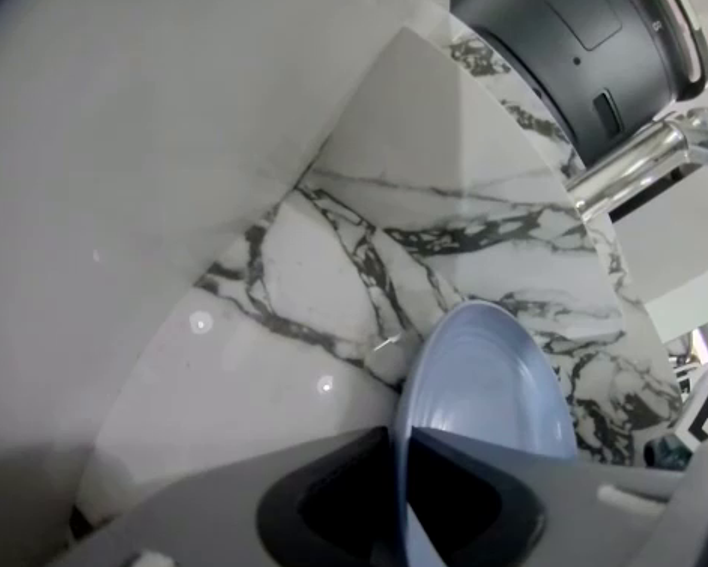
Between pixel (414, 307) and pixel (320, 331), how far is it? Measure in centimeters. 8.0 centimeters
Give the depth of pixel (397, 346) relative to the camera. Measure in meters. 0.138 meters
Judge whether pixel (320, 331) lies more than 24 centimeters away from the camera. no
